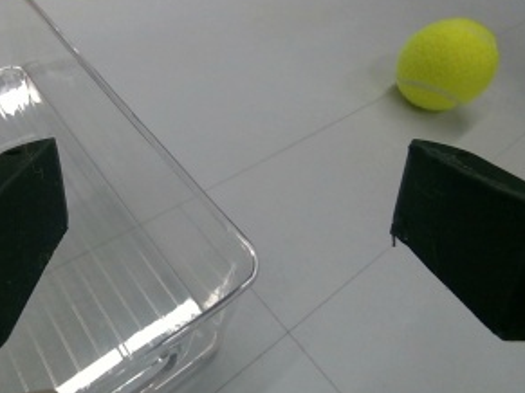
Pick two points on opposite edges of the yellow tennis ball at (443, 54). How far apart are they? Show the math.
True span ≈ 6.3 cm
Edge pixels: (433, 22), (460, 104)
Span in pixels = sqrt((460 - 433)^2 + (104 - 22)^2) = 86 px
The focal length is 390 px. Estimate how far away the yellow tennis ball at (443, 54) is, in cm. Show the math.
Depth = focal length * true span / span in pixels = 390 * 6.3 / 86 = 28.6 cm
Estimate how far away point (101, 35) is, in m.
0.332
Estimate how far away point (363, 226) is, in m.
0.232
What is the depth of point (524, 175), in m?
0.278
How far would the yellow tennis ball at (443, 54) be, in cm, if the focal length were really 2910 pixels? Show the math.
Depth = focal length * true span / span in pixels = 2910 * 6.3 / 86 = 213.2 cm
